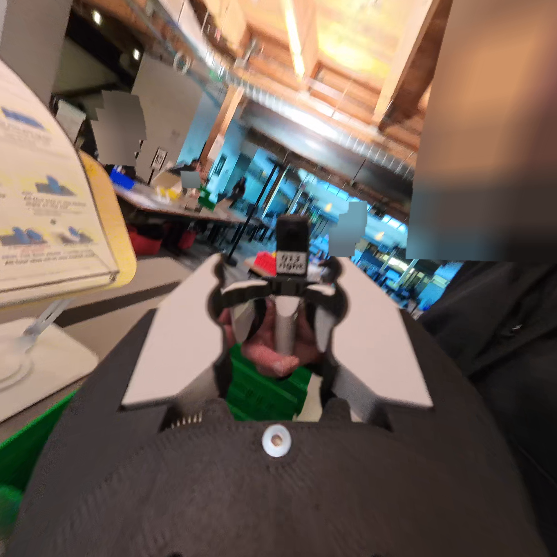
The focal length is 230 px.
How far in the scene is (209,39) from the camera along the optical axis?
13.212ft

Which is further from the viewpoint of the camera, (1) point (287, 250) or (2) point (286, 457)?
(1) point (287, 250)

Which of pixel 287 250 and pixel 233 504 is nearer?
pixel 233 504

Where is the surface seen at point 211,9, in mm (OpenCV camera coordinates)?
(-868, -3480, 3019)

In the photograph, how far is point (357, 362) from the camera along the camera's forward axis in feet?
0.228

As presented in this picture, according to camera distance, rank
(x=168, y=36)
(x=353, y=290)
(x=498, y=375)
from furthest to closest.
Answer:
(x=168, y=36) > (x=498, y=375) > (x=353, y=290)

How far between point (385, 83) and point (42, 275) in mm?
3618

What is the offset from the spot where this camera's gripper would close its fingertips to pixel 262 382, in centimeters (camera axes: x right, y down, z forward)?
(-3.0, 21.7, 30.0)

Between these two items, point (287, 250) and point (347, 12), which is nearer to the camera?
point (287, 250)

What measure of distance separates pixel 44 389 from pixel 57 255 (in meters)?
0.204

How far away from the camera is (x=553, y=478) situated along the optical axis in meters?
0.134

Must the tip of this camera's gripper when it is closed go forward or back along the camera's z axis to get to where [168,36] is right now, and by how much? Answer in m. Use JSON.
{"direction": "forward", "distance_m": 4.119}

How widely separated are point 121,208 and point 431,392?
3203 millimetres

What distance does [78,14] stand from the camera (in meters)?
4.689

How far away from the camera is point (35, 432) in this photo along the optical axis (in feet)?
0.791

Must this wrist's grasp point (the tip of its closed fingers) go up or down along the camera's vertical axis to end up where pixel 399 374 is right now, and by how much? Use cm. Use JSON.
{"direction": "down", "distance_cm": 4.3}

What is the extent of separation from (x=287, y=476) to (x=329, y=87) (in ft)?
14.947

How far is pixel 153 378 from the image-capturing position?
6.5 centimetres

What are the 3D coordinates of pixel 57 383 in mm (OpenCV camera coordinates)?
(-343, 164, 363)

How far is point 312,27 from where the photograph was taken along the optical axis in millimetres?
2882

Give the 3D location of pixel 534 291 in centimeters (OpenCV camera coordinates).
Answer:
(23.7, 1.2, 21.6)

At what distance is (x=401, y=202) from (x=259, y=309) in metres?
4.618

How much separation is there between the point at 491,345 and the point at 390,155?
4012 millimetres

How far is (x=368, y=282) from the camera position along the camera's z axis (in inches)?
4.09

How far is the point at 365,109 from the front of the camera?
3687mm

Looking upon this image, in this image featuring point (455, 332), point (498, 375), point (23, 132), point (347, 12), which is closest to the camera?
point (498, 375)

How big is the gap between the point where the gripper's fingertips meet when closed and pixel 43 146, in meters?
0.429
